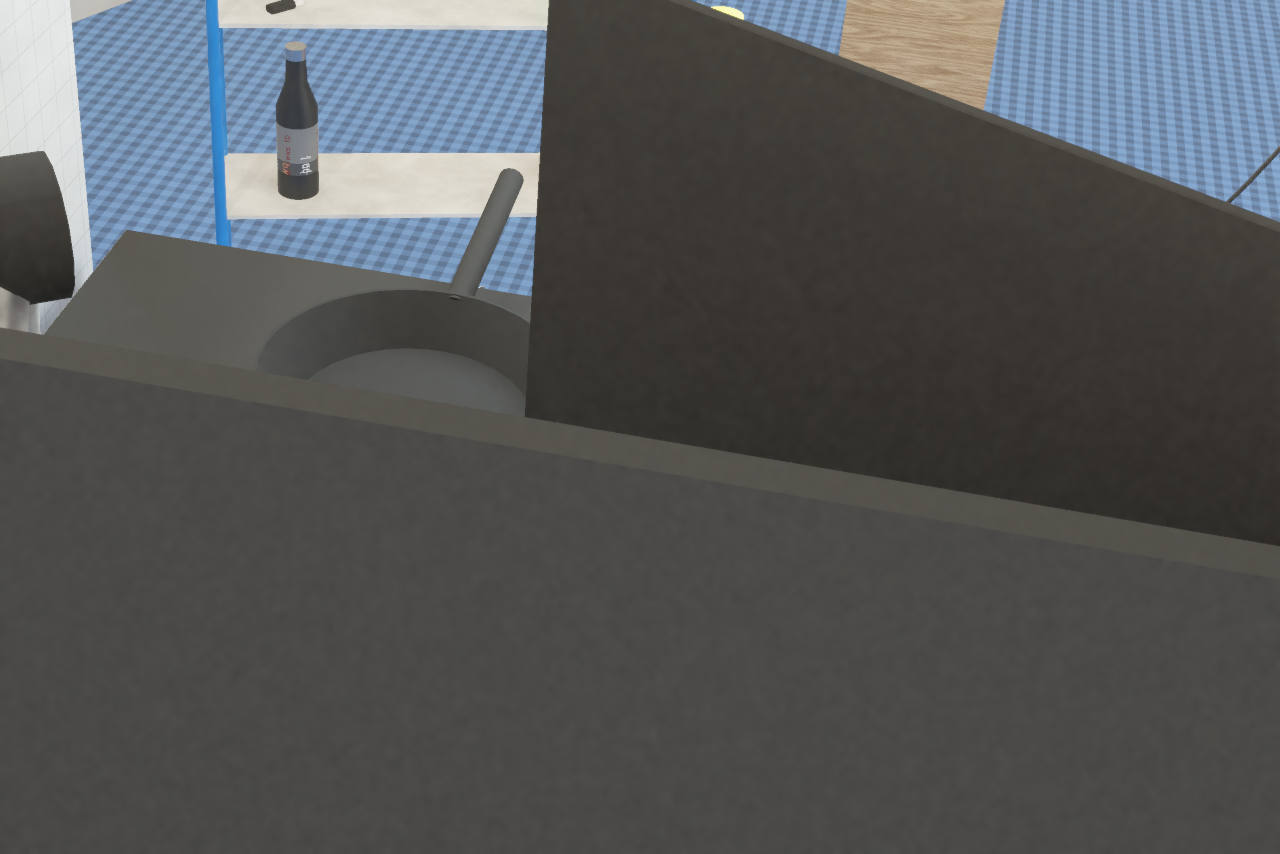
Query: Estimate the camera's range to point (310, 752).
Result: 87.6 cm
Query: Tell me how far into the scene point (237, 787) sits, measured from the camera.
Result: 89.7 cm
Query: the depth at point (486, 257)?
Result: 169.9 cm
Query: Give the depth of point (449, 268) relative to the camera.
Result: 346.5 cm
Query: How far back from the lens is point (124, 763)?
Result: 90.1 cm
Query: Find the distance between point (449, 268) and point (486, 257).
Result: 178.1 cm
